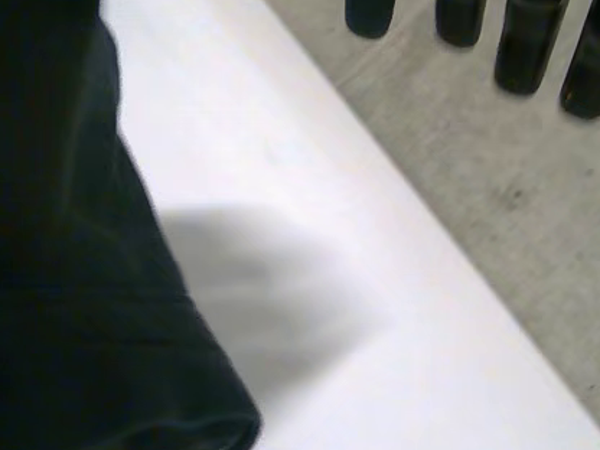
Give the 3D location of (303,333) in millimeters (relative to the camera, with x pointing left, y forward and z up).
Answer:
(-2, 250, -48)

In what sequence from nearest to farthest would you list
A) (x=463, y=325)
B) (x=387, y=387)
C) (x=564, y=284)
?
(x=387, y=387) → (x=463, y=325) → (x=564, y=284)

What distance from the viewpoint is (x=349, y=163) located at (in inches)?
18.57

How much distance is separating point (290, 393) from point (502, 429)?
0.185 meters

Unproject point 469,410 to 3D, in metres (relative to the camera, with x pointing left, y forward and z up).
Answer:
(-0.098, 0.319, -0.107)

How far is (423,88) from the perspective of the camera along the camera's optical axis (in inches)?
22.39

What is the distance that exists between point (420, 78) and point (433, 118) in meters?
0.043

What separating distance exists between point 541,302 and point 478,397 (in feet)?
0.746

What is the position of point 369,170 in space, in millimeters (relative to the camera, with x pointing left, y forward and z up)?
(-62, 499, 48)

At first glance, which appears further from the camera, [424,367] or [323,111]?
[323,111]

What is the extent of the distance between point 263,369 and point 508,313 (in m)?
0.388

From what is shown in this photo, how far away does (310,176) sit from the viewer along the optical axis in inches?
15.27

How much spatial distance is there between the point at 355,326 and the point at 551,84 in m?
0.355

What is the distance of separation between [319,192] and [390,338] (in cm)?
11.6

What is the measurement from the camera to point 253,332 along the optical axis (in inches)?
8.93

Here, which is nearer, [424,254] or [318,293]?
[318,293]

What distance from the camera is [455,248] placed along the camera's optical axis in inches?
21.34

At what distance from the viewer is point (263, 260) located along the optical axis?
0.271 meters

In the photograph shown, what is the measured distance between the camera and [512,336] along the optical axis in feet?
1.618

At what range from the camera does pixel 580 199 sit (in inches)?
19.90

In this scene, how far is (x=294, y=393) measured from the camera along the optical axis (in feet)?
0.717

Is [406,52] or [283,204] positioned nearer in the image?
[283,204]

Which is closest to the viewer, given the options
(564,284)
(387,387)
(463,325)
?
(387,387)
